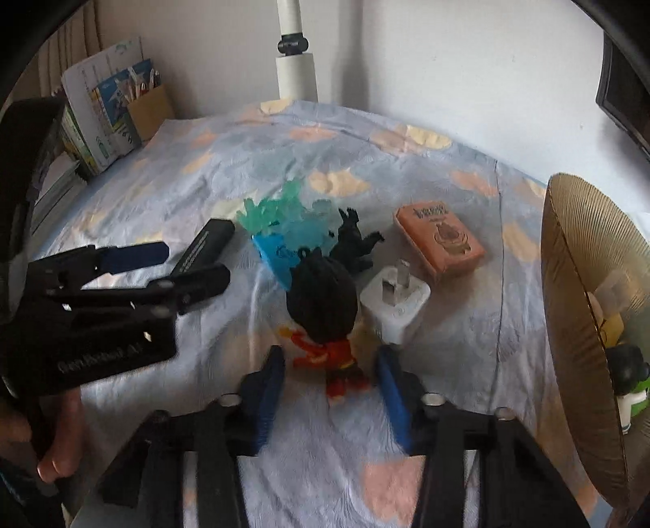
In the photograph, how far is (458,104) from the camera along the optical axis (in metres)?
0.229

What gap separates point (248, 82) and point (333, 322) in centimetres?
44.3

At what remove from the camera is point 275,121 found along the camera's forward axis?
0.863 feet

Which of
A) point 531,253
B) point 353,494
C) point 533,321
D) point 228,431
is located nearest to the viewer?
point 228,431

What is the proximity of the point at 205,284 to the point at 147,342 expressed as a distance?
0.187ft

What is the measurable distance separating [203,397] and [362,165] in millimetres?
241

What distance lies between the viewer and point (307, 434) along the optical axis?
0.107 metres

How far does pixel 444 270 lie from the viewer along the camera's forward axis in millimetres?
137

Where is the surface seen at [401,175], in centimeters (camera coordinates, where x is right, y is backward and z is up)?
(7.2, -22.0, 10.8)

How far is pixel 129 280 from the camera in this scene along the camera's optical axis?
166mm

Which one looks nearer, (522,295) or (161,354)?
(161,354)

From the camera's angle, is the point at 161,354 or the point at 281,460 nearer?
the point at 161,354

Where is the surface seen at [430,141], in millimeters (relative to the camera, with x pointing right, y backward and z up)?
(121, -241, 172)

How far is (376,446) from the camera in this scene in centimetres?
10.1

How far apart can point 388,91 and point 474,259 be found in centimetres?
28.0

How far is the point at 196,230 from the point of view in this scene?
192 mm

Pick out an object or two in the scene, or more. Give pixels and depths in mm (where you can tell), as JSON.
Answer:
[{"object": "cardboard pen holder", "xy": [150, 108], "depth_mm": 321}, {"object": "white lamp pole", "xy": [295, 61]}, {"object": "charger", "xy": [396, 303], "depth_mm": 110}, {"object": "patterned cloth", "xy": [406, 171], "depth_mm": 224}]

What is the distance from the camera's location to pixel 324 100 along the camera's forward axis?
0.307m
